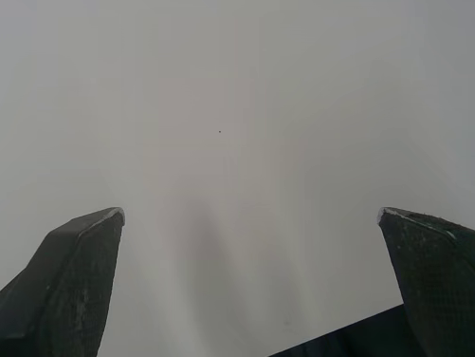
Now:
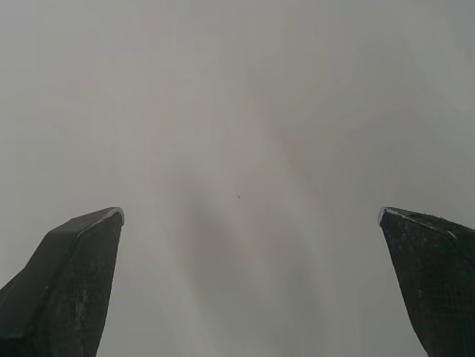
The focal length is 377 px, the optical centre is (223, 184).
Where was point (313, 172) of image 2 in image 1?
[287, 121]
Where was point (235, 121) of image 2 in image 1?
[220, 70]
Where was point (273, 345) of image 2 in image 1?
[236, 279]
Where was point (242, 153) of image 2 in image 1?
[223, 99]
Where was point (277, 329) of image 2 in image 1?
[241, 265]
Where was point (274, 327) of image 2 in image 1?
[238, 262]
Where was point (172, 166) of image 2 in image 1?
[157, 106]
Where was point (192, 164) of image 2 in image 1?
[176, 106]
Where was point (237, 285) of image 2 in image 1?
[207, 220]
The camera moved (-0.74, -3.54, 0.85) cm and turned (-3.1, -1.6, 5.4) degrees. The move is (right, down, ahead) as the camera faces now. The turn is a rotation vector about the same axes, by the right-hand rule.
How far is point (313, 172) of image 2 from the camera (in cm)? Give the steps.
In image 1: (287, 121)
Lens distortion: small
Without the rotation = (287, 121) rotated by (3.1, 1.6, -5.4) degrees = (291, 93)
Disparity in y = 93 - 172 = -79 px
Pixels from centre = 93 - 184 = -91 px
Depth = (focal length · move down - pixels from centre · move ahead) / disparity = (377 · (-3.54) - (-91) · 0.85) / (-79) = (-1334.58 - (-77.35)) / (-79) = -1257.23 / (-79) = 15.9 cm
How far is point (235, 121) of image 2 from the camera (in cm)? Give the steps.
In image 1: (220, 70)
Lens distortion: small
Without the rotation = (220, 70) rotated by (3.1, 1.6, -5.4) degrees = (219, 48)
Disparity in y = 48 - 121 = -73 px
Pixels from centre = 48 - 184 = -136 px
Depth = (focal length · move down - pixels from centre · move ahead) / disparity = (377 · (-3.54) - (-136) · 0.85) / (-73) = (-1334.58 - (-115.6)) / (-73) = -1218.98 / (-73) = 16.7 cm
